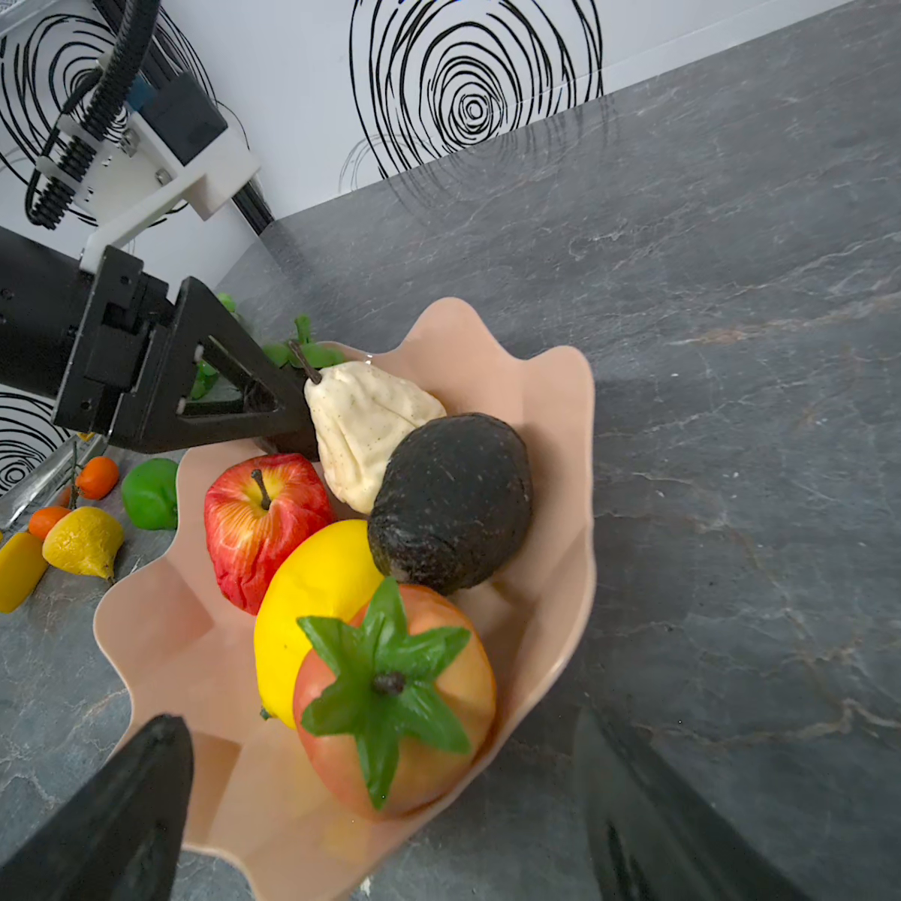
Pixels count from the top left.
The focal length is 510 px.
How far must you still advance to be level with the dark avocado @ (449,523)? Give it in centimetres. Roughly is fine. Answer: 7 cm
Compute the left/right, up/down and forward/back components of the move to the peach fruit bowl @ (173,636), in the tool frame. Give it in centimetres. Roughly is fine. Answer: Left 10 cm; down 11 cm; forward 13 cm
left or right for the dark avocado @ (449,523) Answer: Right
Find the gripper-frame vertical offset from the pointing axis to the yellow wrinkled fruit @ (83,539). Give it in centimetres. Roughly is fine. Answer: Down 15 cm
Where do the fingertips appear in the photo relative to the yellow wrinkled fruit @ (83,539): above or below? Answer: Below
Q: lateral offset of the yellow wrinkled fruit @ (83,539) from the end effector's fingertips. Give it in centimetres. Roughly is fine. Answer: Left 23 cm
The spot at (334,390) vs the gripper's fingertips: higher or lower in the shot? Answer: Higher
